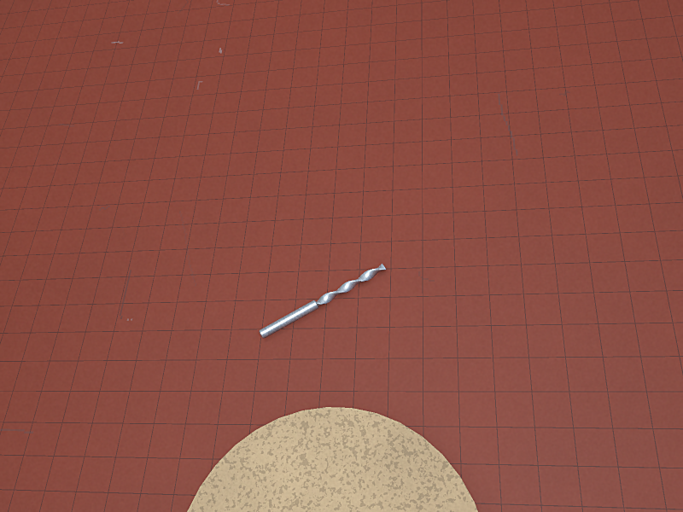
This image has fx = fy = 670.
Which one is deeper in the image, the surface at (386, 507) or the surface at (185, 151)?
surface at (185, 151)
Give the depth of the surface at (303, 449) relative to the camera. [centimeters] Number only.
22.2
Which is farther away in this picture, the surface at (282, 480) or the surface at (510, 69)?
surface at (510, 69)
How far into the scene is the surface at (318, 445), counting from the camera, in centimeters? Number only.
22.2
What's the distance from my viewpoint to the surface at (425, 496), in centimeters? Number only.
20.9
